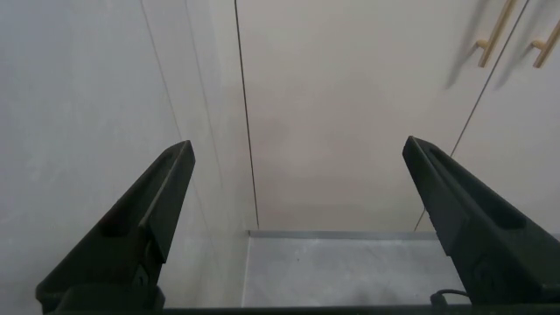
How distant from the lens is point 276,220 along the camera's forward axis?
675mm

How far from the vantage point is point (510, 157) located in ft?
1.82

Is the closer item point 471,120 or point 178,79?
point 178,79

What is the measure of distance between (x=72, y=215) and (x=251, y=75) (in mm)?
344

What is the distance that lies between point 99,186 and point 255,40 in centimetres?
31.7

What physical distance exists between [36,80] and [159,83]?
0.11 m

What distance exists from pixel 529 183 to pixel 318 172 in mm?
461

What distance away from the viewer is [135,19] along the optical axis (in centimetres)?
17.8

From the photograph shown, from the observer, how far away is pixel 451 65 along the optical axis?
43.2cm

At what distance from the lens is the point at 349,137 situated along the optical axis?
518 millimetres

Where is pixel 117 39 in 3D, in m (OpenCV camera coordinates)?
(-0.092, -0.068, 0.161)

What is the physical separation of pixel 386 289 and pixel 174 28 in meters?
0.73

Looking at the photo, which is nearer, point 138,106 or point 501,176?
point 138,106

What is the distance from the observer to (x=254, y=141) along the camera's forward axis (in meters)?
0.52

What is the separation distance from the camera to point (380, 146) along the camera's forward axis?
534mm

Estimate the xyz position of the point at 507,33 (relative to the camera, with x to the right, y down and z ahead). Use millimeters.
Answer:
(330, -180, 404)

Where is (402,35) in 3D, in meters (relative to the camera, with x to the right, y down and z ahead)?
(0.176, -0.175, 0.401)

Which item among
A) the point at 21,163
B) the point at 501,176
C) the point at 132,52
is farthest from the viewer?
the point at 501,176

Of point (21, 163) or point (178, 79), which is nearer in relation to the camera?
point (21, 163)

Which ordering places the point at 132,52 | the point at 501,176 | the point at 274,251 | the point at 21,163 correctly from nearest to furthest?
1. the point at 21,163
2. the point at 132,52
3. the point at 501,176
4. the point at 274,251

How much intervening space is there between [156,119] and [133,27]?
6.2 cm

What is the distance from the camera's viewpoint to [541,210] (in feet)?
2.17

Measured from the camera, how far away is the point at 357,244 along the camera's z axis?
78.8 centimetres
